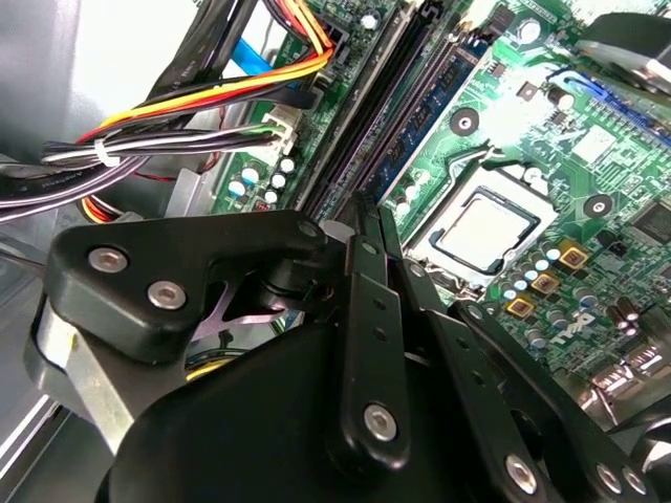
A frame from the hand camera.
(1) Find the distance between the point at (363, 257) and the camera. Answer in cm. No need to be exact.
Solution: 12cm
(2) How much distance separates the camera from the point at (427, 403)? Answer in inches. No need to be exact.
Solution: 3in
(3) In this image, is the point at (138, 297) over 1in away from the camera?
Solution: Yes
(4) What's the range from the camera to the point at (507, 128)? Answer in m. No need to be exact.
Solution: 0.17m
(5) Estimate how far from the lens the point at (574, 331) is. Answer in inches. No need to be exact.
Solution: 9in
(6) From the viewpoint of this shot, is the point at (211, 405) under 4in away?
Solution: Yes
